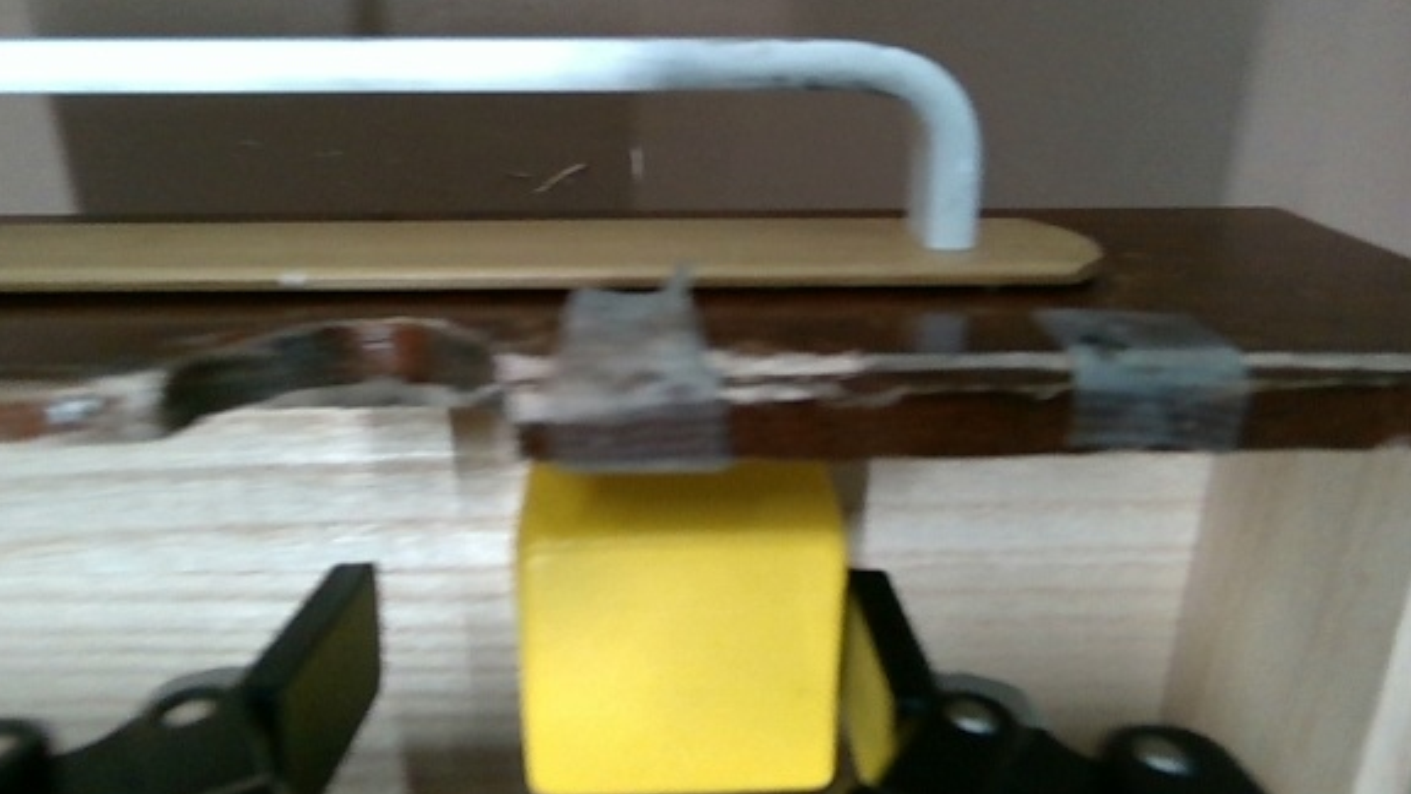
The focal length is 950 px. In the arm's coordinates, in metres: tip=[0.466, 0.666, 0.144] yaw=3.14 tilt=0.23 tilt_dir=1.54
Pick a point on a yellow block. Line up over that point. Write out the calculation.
Yellow block: at (679, 594)
Spot straight below the gripper: (619, 606)
Gap right in the picture: about 0.011 m
Gap up in the picture: about 0.018 m
Picture right, in the arm's axes = (cos(yaw), sin(yaw)) = (cos(3.14), sin(3.14)) = (-1.000, 0.002)
Picture up, in the arm's axes = (-sin(yaw), cos(yaw)) = (-0.002, -1.000)
Move = gap right * picture right + gap up * picture up = 0.011 * (-1.000, 0.002) + 0.018 * (-0.002, -1.000) = (-0.011, -0.018) m
Goal = tip + move = (0.466, 0.666) + (-0.011, -0.018) = (0.455, 0.648) m
Length of the move = sqrt((-0.011)^2 + (-0.018)^2) = 0.021 m
Lined up already (within 0.02 m)? 0.021 >= 0.02, so no
